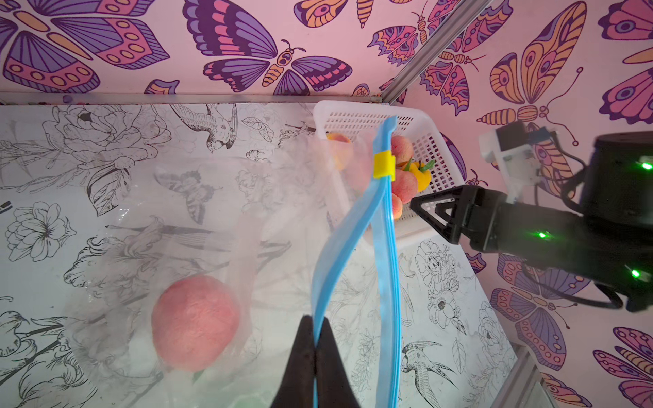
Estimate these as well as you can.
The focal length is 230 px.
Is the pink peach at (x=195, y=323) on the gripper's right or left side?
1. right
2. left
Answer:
2.
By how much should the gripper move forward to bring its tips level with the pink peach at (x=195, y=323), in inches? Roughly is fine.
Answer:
4 inches.
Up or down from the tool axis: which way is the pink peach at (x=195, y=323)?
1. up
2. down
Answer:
2.
